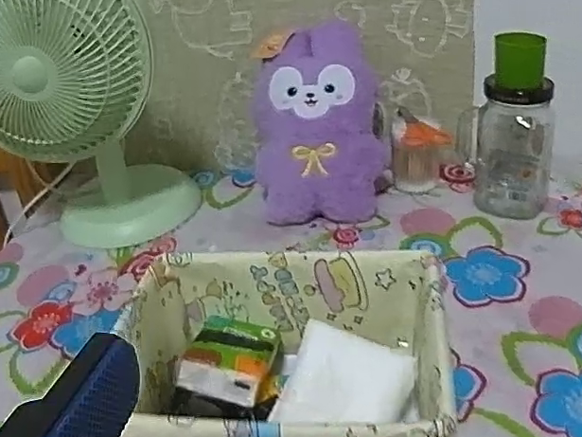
Operator: Estimate the width of the purple plush: is it above 6 centimetres?
Robot: Yes.
Operator: For the green desk fan, the stationary target, which direction must the green tissue pack @ (229, 361) be moved horizontally in the image?
Robot: left
Operator: Seen from the wrist camera, is moving the white soft pack @ (347, 385) toward the green desk fan a move to the right or to the left?
Robot: left
Operator: Does the green tissue pack @ (229, 361) appear to the left or to the right of the purple plush in the frame?
Robot: left
Operator: Moving the purple plush toward the white soft pack @ (347, 385): up or down, as seen in the picture?
Robot: down
Operator: Moving the green tissue pack @ (229, 361) toward the green desk fan: up or down, as seen in the picture?
Robot: up
Operator: If the green tissue pack @ (229, 361) stays put, does the purple plush need a nudge closer to the camera or farther from the camera to meet it?
Robot: closer
Operator: With respect to the purple plush, where is the white soft pack @ (347, 385) in depth from the camera: farther or closer?
Robot: closer
